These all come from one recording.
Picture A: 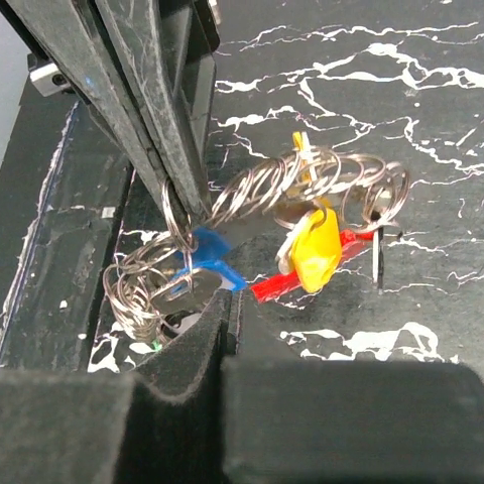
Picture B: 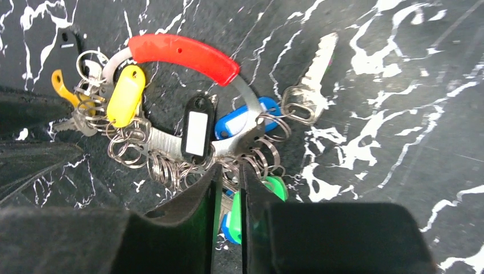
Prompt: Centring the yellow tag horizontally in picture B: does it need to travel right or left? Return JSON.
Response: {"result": "right"}

